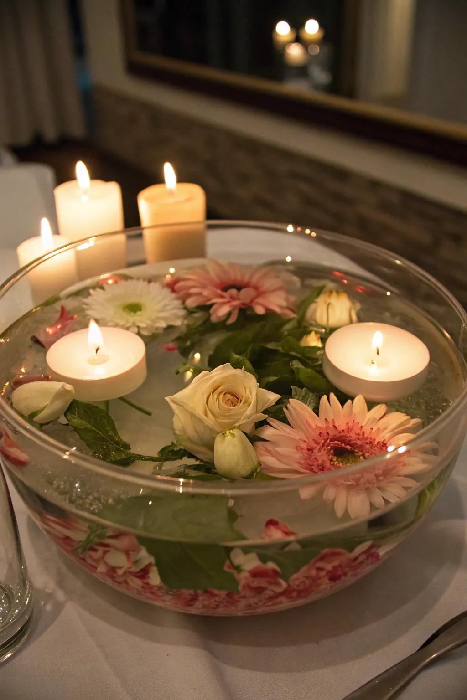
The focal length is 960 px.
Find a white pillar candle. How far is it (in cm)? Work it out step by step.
Location: (91, 220)
Edge pixels: (76, 163), (106, 271)
Apparent span = √((106 − 76)² + (271 − 163)²) = 112 px
Real span ≈ 10.3 cm
Distance from the camera = focal length × real span / apparent span = 960 × 10.3 / 112 = 88.3 cm
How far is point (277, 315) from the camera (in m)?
0.71
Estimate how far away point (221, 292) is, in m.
0.73
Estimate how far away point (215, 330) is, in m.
0.70
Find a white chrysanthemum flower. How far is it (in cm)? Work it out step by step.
Location: (135, 306)
Edge pixels: (83, 301), (185, 311)
Apparent span = √((185 − 83)² + (311 − 301)²) = 102 px
Real span ≈ 7.7 cm
Distance from the camera = focal length × real span / apparent span = 960 × 7.7 / 102 = 72.5 cm
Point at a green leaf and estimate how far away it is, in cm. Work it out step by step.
Location: (176, 516)
Edge pixels: (100, 510), (230, 522)
Apparent span = √((230 − 100)² + (522 − 510)²) = 131 px
Real span ≈ 6.8 cm
Distance from the camera = focal length × real span / apparent span = 960 × 6.8 / 131 = 49.8 cm
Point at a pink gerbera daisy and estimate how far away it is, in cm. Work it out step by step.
Location: (343, 450)
Edge pixels: (257, 433), (427, 466)
Apparent span = √((427 − 257)² + (466 − 433)²) = 173 px
Real span ≈ 9.9 cm
Distance from the camera = focal length × real span / apparent span = 960 × 9.9 / 173 = 54.9 cm
